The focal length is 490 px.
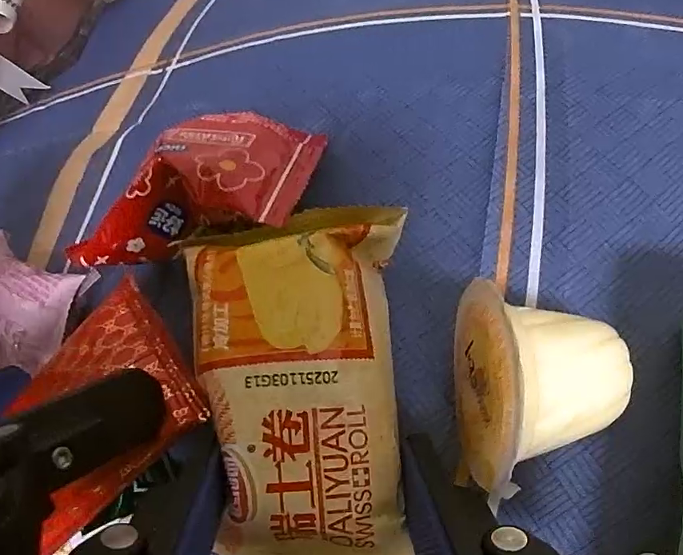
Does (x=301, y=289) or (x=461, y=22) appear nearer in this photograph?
(x=301, y=289)

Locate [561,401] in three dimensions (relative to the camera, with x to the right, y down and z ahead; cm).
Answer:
(4.6, 2.5, 9.3)

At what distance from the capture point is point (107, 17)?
0.364 metres

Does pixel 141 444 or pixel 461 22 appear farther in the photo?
pixel 461 22

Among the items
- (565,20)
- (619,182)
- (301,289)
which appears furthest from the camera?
(565,20)

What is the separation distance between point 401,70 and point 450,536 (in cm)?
17.0

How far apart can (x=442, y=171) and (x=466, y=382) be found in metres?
0.075

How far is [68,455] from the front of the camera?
84mm

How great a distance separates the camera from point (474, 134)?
161 mm

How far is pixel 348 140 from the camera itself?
179 millimetres

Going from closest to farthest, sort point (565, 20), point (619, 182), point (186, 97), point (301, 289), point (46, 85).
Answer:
1. point (301, 289)
2. point (619, 182)
3. point (565, 20)
4. point (186, 97)
5. point (46, 85)

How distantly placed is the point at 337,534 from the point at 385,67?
0.566 ft

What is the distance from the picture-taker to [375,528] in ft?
0.324

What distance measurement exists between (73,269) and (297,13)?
0.173 meters

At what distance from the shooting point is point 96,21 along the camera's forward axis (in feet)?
1.223

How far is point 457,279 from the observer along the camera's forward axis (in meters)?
0.141

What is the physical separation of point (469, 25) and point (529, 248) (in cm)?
11.1

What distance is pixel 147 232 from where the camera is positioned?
0.146 m

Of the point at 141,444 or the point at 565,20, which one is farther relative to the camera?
the point at 565,20

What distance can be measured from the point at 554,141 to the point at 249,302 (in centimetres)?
11.1

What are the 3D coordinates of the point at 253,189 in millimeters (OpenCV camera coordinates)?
(-24, -25, 134)

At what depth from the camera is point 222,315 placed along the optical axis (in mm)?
113

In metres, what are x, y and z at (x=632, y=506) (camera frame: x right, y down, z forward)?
(0.074, 0.055, 0.097)
